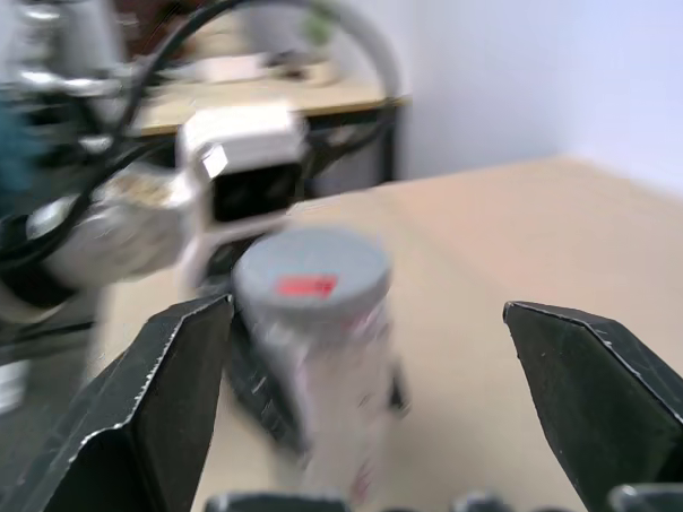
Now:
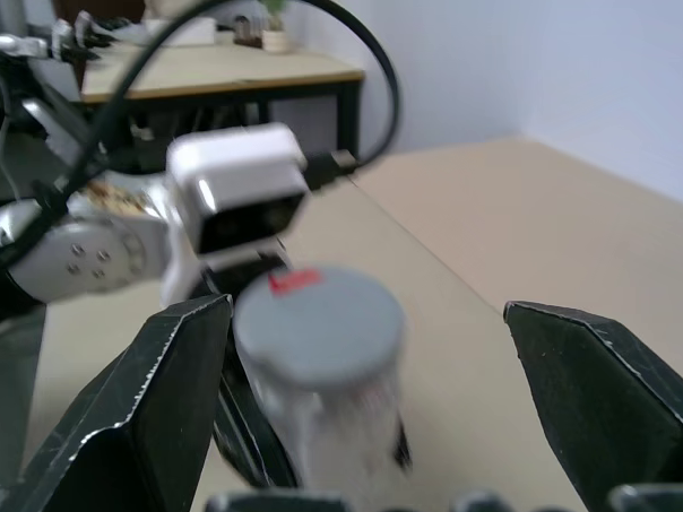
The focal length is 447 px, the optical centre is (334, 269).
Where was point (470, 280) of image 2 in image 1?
[503, 291]
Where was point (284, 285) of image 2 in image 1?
moved
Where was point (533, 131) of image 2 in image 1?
[574, 146]
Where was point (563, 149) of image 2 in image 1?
[607, 163]
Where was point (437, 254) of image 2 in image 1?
[469, 266]
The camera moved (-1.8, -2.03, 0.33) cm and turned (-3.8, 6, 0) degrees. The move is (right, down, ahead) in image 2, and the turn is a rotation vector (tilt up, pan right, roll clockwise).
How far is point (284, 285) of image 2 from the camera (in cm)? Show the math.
In image 1: it moved, so can't triangulate
Estimated depth ≈ 16.1 cm
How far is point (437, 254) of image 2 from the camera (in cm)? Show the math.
In image 1: (469, 266)
Lens distortion: small
Without the rotation = (469, 266) rotated by (3.8, -6, 0) degrees = (420, 237)
Shift in x = 420 - 437 = -17 px
Pixels from centre = 420 - 334 = 86 px
Depth = (focal length × move right - pixels from centre × move ahead) / shift = (447 × (-1.8) - 86 × 0.33) / (-17) = (-804.6 - 28.38) / (-17) = -832.98 / (-17) = 49.0 cm
